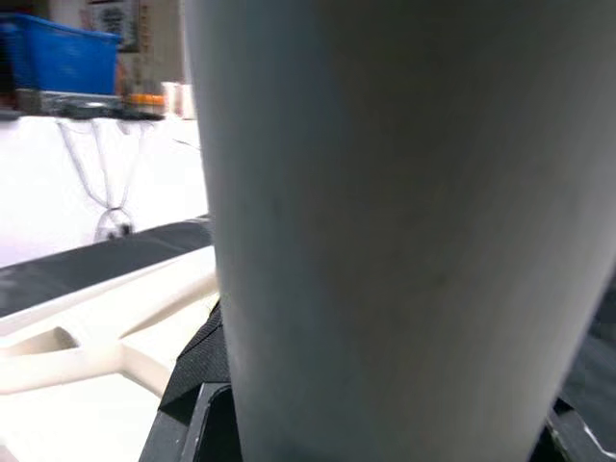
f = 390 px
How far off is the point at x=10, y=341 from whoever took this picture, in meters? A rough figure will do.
0.35 m
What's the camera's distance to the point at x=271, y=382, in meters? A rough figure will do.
0.06 m
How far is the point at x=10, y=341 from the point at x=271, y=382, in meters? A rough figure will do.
0.41 m
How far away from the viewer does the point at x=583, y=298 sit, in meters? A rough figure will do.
0.05 m
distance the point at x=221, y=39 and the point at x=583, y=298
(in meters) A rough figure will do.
0.05 m
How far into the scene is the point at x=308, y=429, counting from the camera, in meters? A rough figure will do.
0.06 m
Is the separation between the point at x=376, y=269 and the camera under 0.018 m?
no
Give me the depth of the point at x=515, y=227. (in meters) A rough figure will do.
0.04 m
